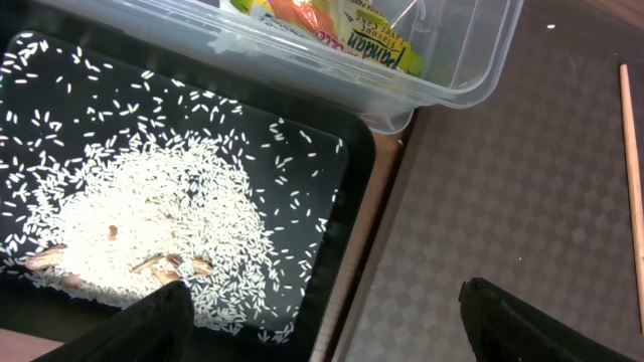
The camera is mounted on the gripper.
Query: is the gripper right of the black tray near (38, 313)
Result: yes
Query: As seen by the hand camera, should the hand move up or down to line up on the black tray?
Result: down
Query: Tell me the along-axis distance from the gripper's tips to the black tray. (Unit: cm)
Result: 8.4 cm
